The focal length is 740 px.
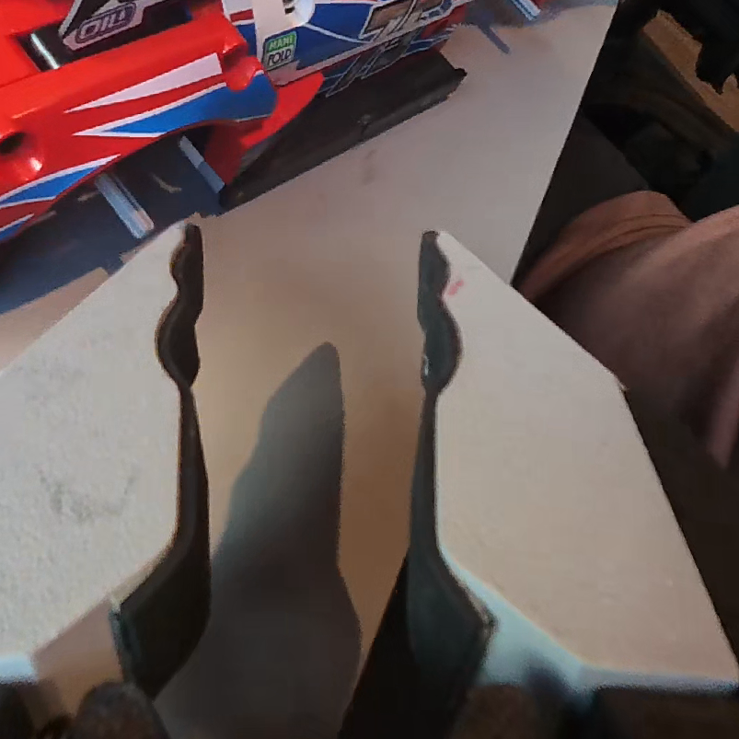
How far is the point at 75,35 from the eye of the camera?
117mm

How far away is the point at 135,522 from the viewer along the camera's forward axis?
0.248ft

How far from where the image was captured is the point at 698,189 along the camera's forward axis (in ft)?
1.697

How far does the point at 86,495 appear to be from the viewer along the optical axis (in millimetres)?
78

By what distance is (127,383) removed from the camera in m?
0.092

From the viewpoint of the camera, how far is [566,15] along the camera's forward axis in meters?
0.281

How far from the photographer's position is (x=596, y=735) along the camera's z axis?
0.067 m
